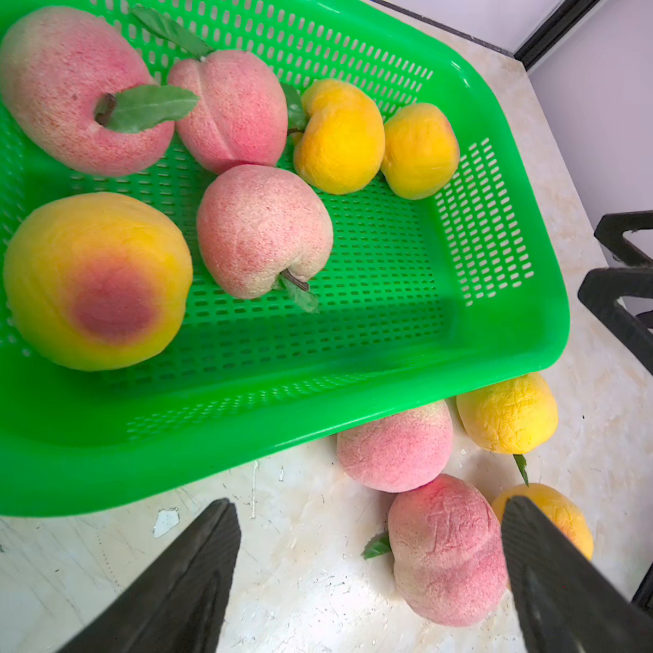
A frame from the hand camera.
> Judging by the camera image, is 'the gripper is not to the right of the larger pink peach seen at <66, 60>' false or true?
false
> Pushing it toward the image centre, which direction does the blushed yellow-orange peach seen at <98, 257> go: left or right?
right
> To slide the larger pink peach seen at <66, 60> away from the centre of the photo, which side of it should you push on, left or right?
right
